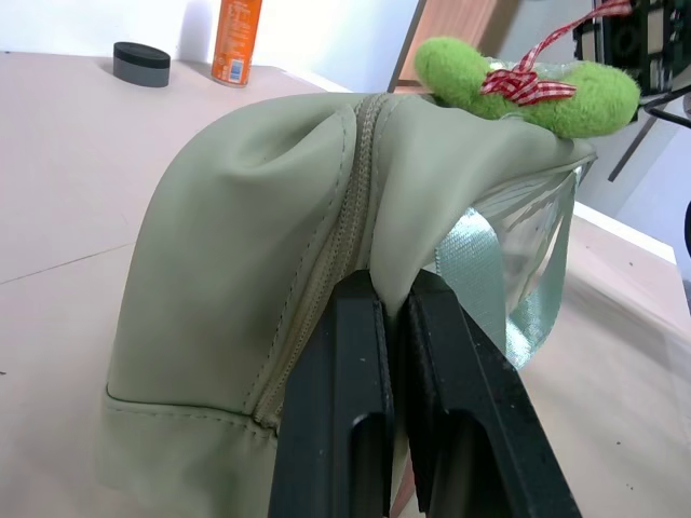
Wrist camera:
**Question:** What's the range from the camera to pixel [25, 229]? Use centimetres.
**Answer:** Roughly 24.5 centimetres

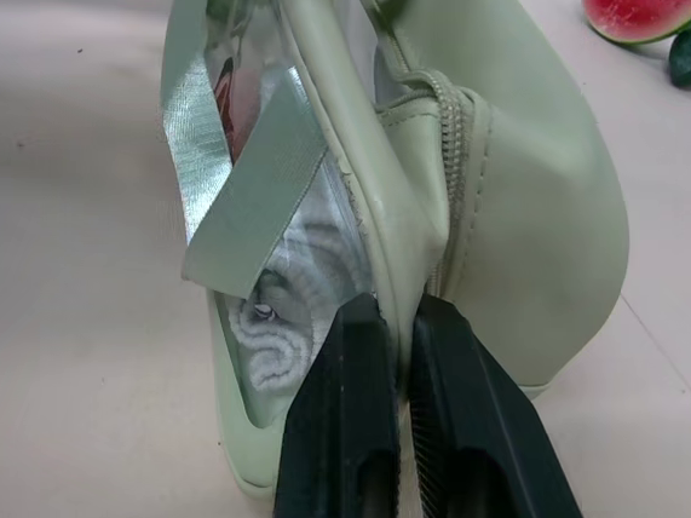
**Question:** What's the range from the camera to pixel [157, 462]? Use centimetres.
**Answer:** Roughly 16.0 centimetres

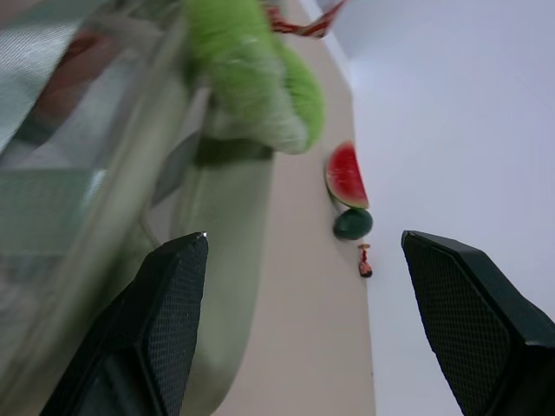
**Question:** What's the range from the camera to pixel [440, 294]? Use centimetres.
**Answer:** Roughly 8.0 centimetres

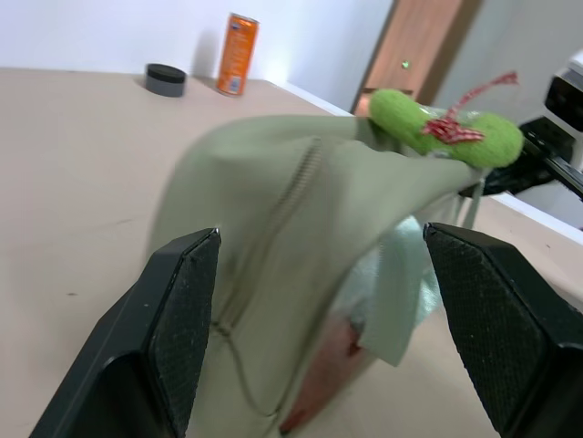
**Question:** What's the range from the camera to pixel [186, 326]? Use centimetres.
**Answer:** Roughly 7.2 centimetres

